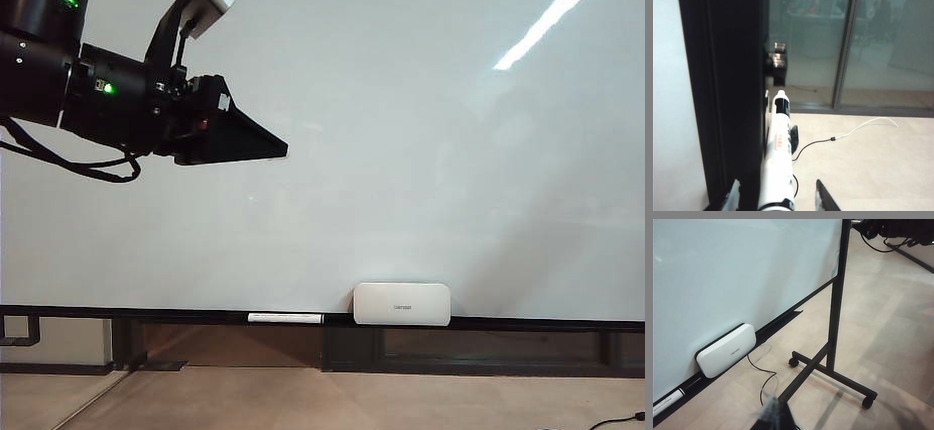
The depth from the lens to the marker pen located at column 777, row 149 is 0.109 meters.
